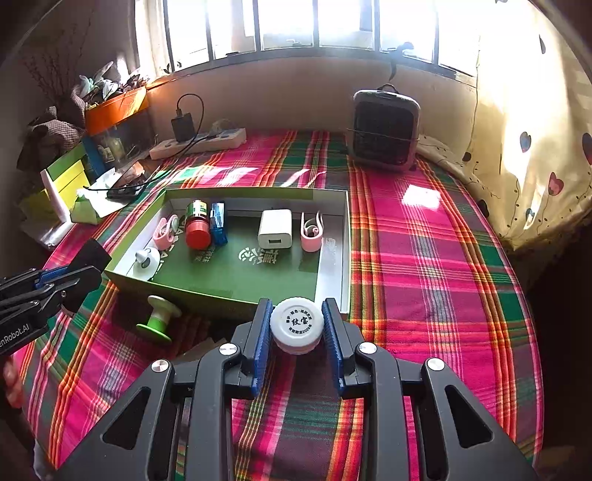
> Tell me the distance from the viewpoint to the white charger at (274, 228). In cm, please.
22.0cm
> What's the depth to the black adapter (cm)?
44.7cm
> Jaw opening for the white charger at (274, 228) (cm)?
3.2cm
